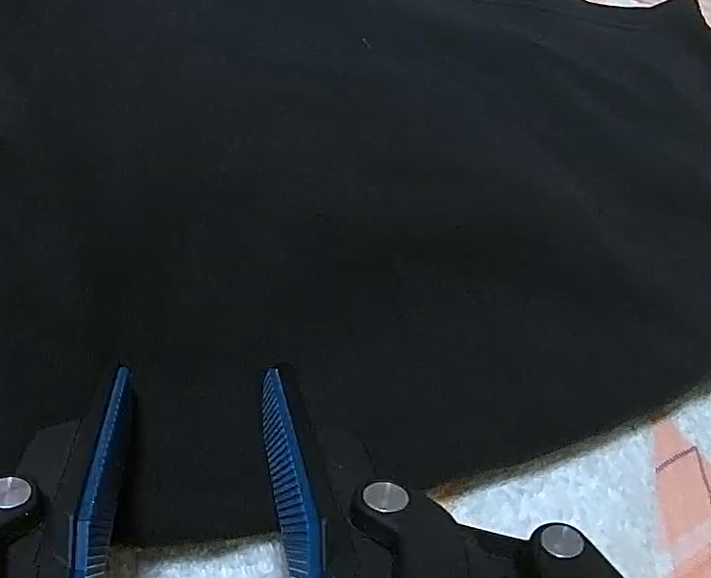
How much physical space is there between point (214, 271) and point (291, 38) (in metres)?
0.091

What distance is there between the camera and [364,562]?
0.072m

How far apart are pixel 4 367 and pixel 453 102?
159 millimetres

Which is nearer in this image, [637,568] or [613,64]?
[637,568]

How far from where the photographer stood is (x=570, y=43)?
25.6cm

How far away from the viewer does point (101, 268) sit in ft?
0.412

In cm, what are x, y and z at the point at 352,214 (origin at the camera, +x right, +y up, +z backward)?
(-0.1, 1.9, -15.4)

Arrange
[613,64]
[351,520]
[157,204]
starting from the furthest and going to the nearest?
[613,64] > [157,204] > [351,520]

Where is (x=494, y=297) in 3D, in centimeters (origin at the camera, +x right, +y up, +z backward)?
(3.8, -0.3, -16.0)

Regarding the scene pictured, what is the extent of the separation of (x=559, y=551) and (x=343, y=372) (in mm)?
73

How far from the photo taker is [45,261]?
0.121m

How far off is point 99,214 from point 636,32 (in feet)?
1.023

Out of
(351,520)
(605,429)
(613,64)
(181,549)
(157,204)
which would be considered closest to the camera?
(351,520)

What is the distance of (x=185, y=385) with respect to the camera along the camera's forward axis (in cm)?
12.3

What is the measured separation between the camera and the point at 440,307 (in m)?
0.153

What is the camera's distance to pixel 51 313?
0.117 metres

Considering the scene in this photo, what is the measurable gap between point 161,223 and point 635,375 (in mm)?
144

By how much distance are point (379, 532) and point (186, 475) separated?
5.4 centimetres

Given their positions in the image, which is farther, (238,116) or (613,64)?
(613,64)

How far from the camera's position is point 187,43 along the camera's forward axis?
0.535 feet

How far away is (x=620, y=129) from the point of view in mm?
228

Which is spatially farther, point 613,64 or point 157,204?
point 613,64

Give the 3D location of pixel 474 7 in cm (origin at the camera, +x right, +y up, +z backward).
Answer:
(6.0, 12.4, -24.6)
